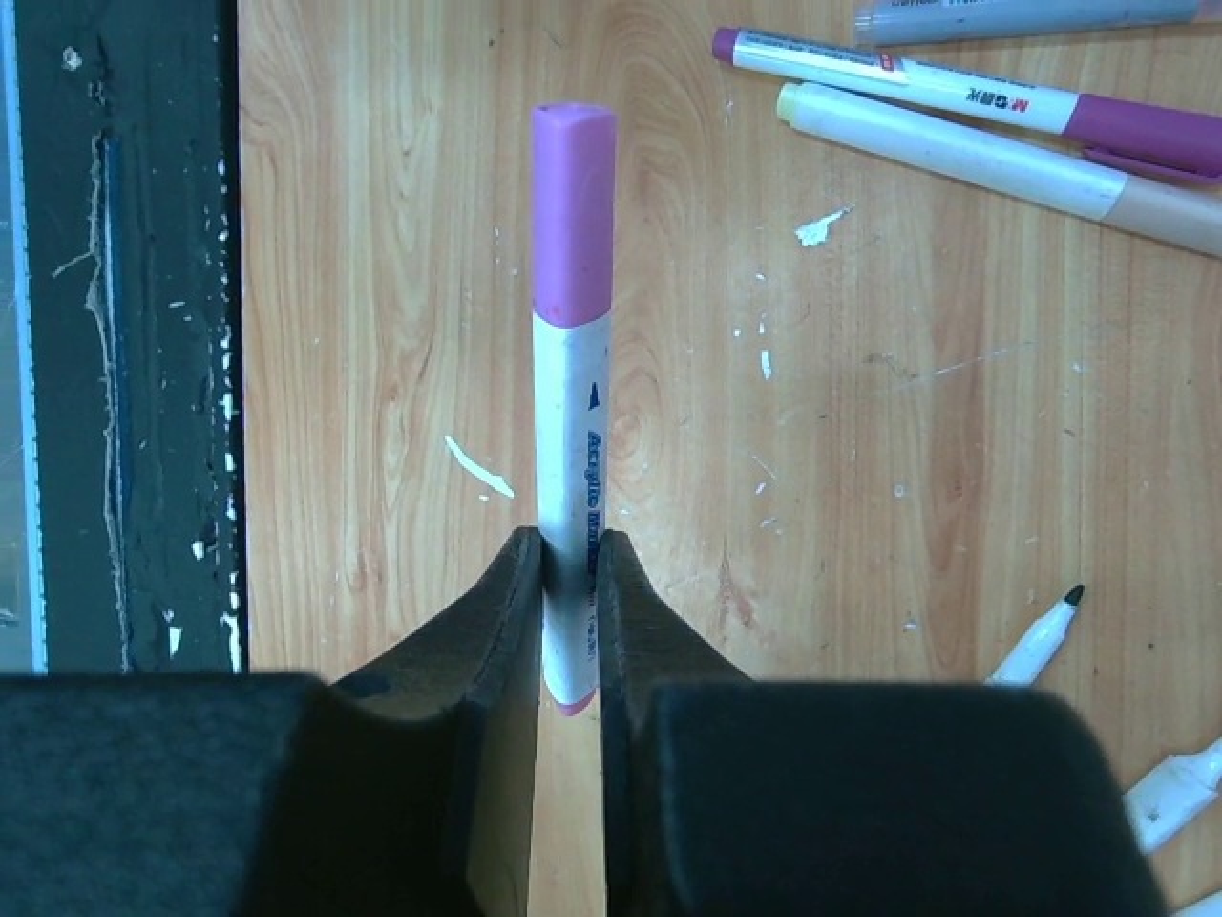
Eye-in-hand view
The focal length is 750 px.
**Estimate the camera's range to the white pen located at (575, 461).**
~12.6 cm.

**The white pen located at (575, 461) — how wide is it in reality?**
~1.2 cm.

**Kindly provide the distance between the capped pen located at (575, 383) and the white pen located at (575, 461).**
~1.5 cm.

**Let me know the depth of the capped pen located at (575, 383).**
~11.8 cm.

